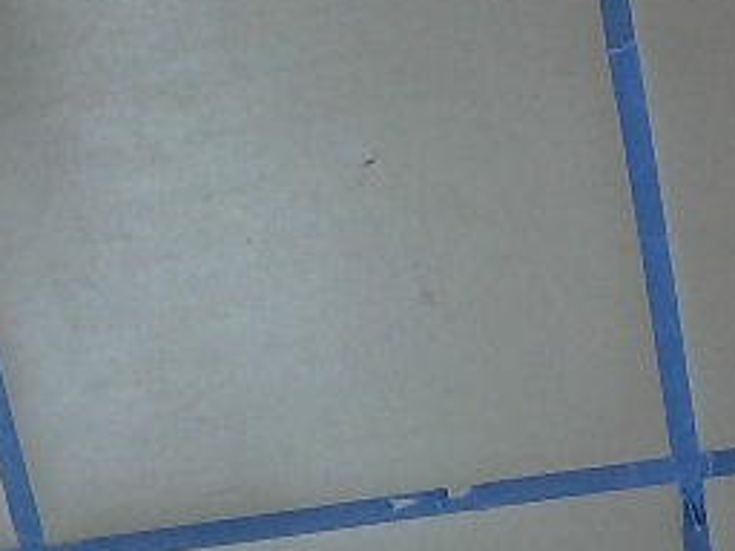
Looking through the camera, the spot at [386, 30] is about 45.4 cm away.
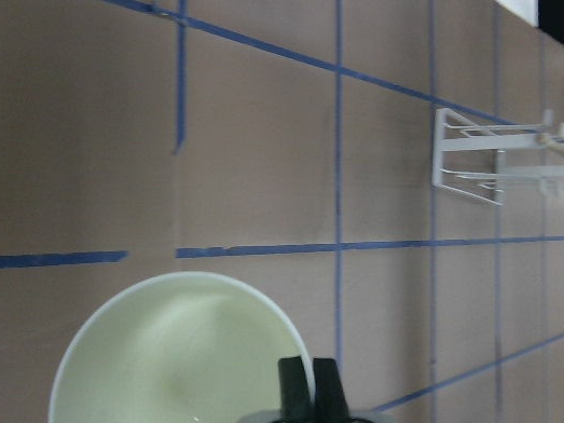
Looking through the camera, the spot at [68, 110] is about 42.8 cm away.
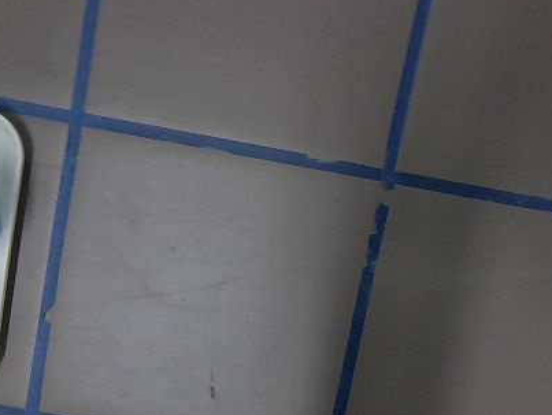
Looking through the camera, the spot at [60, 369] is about 50.9 cm away.
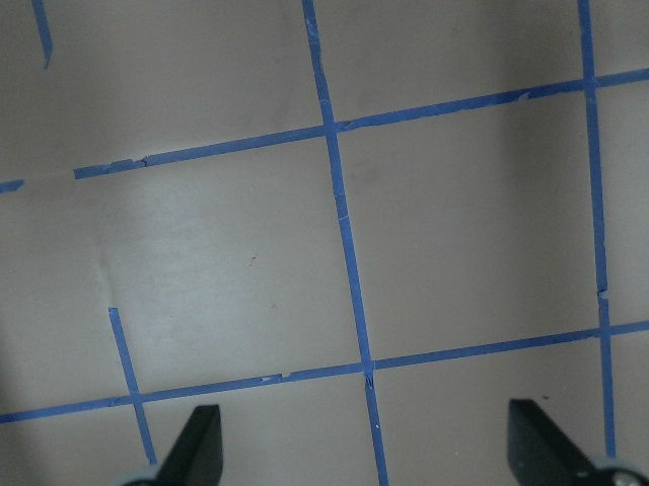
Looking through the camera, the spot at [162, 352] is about 48.5 cm away.
